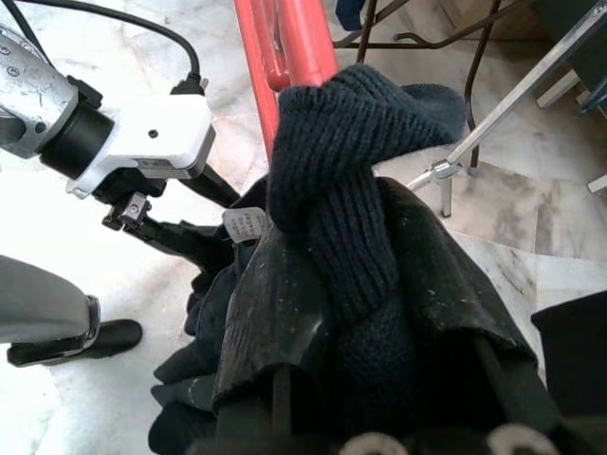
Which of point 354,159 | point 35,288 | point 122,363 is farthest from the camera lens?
point 122,363

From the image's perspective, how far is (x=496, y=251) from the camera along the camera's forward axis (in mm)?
1121

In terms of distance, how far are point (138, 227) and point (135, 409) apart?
630 millimetres

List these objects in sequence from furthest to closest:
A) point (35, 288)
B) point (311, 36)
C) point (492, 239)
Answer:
point (492, 239) > point (35, 288) > point (311, 36)

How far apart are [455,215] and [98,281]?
963 mm

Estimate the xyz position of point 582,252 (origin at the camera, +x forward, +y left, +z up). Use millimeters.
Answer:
(1211, -895, -101)

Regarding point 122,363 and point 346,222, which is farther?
point 122,363

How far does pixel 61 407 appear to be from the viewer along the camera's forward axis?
0.71 m

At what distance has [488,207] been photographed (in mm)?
1186

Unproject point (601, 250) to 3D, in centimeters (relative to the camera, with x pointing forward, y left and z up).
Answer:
(123.6, -97.5, -9.7)

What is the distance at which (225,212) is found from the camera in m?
0.20

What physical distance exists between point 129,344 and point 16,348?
35.1 centimetres

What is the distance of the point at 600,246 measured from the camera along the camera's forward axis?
1.24m

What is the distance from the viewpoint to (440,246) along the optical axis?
0.07m

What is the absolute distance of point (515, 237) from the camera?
45.72 inches

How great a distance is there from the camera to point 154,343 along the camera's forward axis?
80.0 cm

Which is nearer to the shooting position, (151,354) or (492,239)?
(151,354)

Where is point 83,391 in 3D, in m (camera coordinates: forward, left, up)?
(0.733, 0.423, -0.330)

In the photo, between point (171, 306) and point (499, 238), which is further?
point (499, 238)

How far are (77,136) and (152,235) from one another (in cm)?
8.4

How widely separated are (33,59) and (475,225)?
3.749 ft

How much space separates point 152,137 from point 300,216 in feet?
0.68

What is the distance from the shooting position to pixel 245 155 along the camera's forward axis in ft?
3.43
